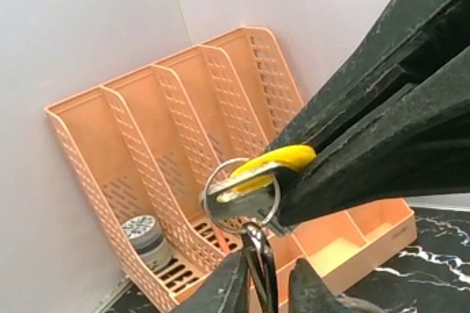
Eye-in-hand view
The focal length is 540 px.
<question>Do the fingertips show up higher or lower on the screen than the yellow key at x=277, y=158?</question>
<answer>lower</answer>
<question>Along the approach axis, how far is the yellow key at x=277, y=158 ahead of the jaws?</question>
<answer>0.3 in</answer>
